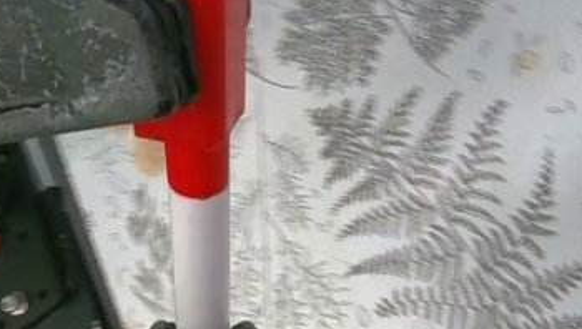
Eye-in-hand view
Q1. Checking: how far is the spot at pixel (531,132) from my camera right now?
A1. about 31.1cm

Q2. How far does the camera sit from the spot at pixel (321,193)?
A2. about 34.7cm

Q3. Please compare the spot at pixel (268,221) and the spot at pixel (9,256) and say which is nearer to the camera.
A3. the spot at pixel (268,221)

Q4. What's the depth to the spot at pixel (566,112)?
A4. about 30.6cm

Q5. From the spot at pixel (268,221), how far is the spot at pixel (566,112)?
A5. about 14.0cm

